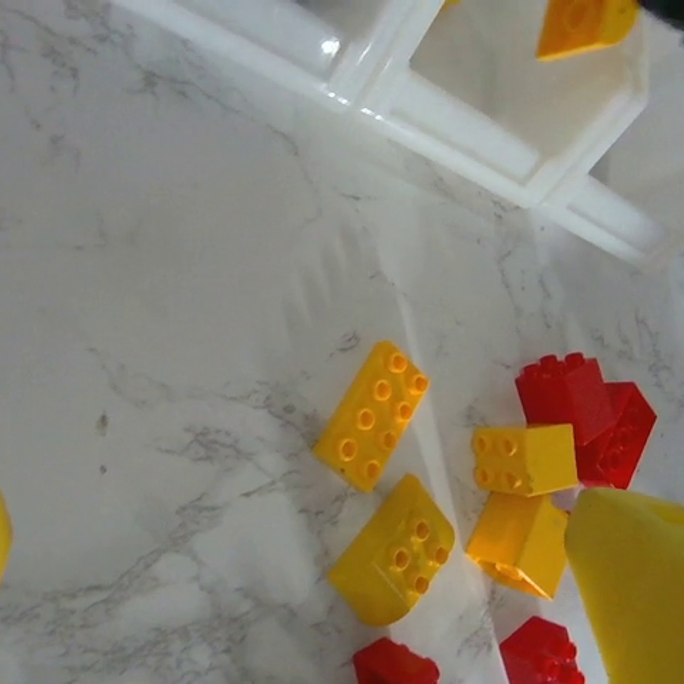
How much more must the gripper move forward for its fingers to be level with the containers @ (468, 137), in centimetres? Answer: 20.4 cm
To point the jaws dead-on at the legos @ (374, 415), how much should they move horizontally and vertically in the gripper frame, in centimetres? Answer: 3.7 cm right / 7.8 cm down
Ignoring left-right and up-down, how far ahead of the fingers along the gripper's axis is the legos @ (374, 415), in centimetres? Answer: 13.0 cm
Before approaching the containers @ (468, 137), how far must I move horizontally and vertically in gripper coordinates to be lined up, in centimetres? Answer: 8.2 cm right / 2.7 cm up
